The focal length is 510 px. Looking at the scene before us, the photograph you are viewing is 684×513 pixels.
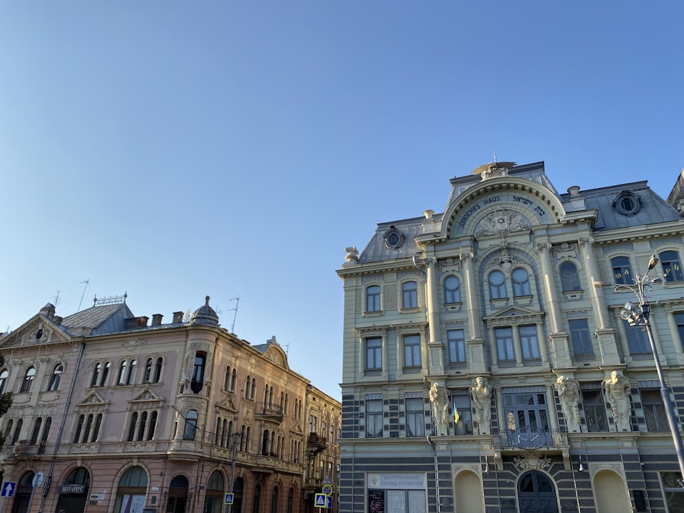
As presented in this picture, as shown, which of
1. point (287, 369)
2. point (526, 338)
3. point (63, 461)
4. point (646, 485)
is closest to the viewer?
point (646, 485)

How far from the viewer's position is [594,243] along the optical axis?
30.4 metres

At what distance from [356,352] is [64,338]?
2738 cm

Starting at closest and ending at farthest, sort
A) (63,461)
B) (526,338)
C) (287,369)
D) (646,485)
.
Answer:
(646,485) < (526,338) < (63,461) < (287,369)

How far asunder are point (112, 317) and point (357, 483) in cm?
2927

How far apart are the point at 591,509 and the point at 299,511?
3286 centimetres

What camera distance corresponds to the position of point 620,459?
82.9 ft

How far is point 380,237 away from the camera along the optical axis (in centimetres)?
3719

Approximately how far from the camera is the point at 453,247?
108 ft

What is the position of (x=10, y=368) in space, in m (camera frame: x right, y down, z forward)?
(-29.50, 9.96, 45.41)

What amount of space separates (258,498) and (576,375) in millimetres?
29123

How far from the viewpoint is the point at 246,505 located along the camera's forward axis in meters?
40.9

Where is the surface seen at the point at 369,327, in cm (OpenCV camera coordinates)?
(172, 455, 3250)

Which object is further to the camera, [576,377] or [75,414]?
[75,414]

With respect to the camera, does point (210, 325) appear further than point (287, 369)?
No

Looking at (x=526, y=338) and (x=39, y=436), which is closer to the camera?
(x=526, y=338)

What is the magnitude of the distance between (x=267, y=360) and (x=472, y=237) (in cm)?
2411

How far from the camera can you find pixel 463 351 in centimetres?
3009

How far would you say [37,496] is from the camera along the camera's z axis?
38.0 m

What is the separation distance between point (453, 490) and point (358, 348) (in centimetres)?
979

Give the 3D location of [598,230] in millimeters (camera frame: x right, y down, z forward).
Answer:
(15620, -1560, 31016)

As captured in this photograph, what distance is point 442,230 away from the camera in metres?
33.0

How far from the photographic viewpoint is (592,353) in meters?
27.8
